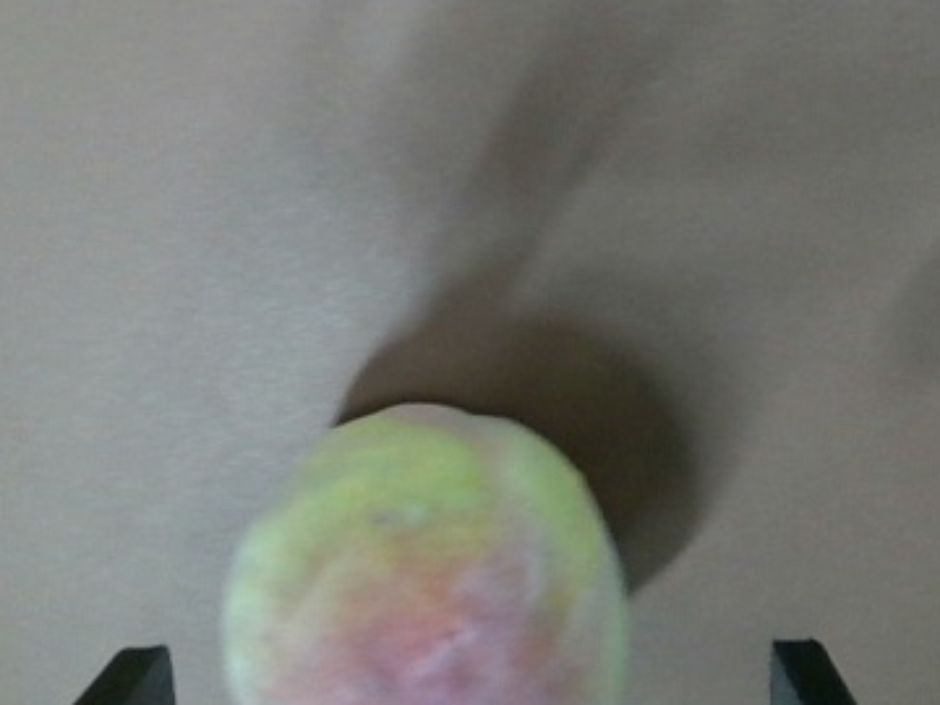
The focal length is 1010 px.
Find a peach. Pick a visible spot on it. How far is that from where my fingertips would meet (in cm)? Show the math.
Where the fingertips would meet: at (474, 661), depth ≈ 16.4 cm
Peach: at (426, 601), depth ≈ 15.6 cm
Forward = object depth - fingertip depth = 15.6 - 16.4 = -0.8 cm
Right of the fingertips ≈ -0.7 cm
Down from the fingertips ≈ -1.2 cm
Distance = √(forward² + right² + down²) = √((-0.8)² + (-0.7)² + (-1.2)²) = 1.6 cm
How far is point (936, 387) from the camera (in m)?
0.19
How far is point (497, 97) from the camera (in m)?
0.18
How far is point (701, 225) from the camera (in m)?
0.18
